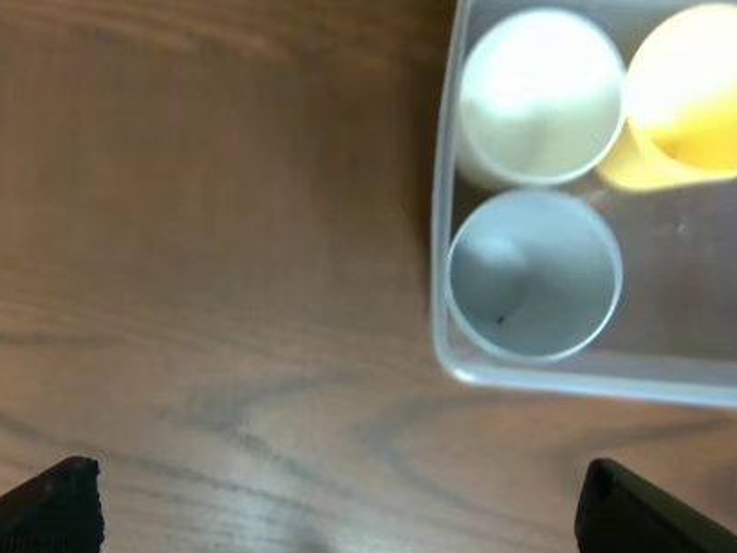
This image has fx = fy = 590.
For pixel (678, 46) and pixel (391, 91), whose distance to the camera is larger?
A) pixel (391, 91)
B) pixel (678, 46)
A)
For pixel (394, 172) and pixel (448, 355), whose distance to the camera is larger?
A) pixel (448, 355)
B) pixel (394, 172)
B)
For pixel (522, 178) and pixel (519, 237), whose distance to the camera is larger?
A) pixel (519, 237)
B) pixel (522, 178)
A)
